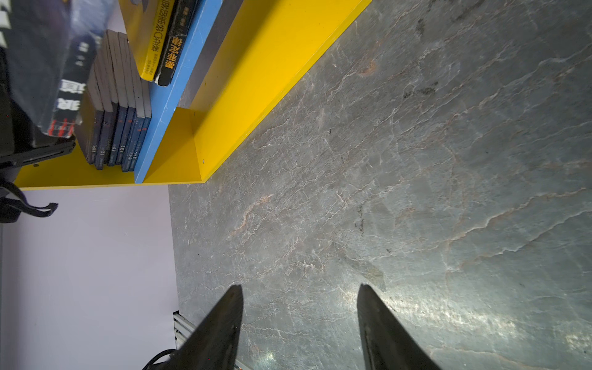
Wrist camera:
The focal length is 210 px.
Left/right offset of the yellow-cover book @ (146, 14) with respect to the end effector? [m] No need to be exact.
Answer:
left: 0.15
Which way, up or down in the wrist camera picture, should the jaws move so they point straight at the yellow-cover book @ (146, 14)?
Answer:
up
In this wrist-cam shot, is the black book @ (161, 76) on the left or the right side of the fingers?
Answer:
left
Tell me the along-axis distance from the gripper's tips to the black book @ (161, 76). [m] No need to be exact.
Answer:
0.19
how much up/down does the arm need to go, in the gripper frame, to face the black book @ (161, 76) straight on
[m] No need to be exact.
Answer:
up: 0.08
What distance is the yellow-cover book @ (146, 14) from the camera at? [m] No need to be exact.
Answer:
0.20
